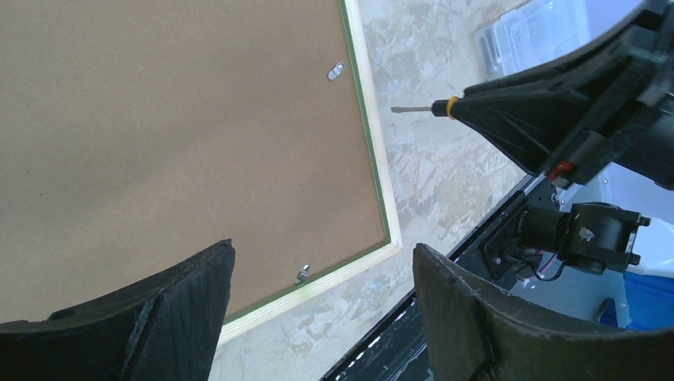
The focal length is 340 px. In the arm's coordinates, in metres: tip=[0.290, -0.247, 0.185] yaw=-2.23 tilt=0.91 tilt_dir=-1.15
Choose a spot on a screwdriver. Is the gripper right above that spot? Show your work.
Screwdriver: at (441, 107)
Where the gripper would land: (232, 210)
Gap right in the picture ≈ 0.147 m
Gap up in the picture ≈ 0.085 m
Picture right, in the arm's axes = (cos(yaw), sin(yaw)) = (cos(-2.23), sin(-2.23)) = (-0.612, -0.790)
Picture up, in the arm's axes = (-sin(yaw), cos(yaw)) = (0.790, -0.612)
Move = gap right × picture right + gap up × picture up = 0.147 × (-0.612, -0.790) + 0.085 × (0.790, -0.612) = (-0.023, -0.168) m
Target = tip + move = (0.290, -0.247) + (-0.023, -0.168) = (0.267, -0.415) m
Length of the move = √((-0.023)² + (-0.168)²) = 0.170 m
Lined up (within 0.02 m)? 0.170 ≥ 0.02, so no
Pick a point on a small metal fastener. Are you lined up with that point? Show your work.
Small metal fastener: at (338, 69)
Where the gripper would land: (232, 210)
Gap right in the picture ≈ 0.100 m
Gap up in the picture ≈ 0.129 m
Picture right, in the arm's axes = (cos(yaw), sin(yaw)) = (cos(-2.23), sin(-2.23)) = (-0.612, -0.790)
Picture up, in the arm's axes = (-sin(yaw), cos(yaw)) = (0.790, -0.612)
Move = gap right × picture right + gap up × picture up = 0.100 × (-0.612, -0.790) + 0.129 × (0.790, -0.612) = (0.041, -0.158) m
Target = tip + move = (0.290, -0.247) + (0.041, -0.158) = (0.331, -0.405) m
Length of the move = √(0.041² + (-0.158)²) = 0.163 m
Lined up (within 0.02 m)? 0.163 ≥ 0.02, so no
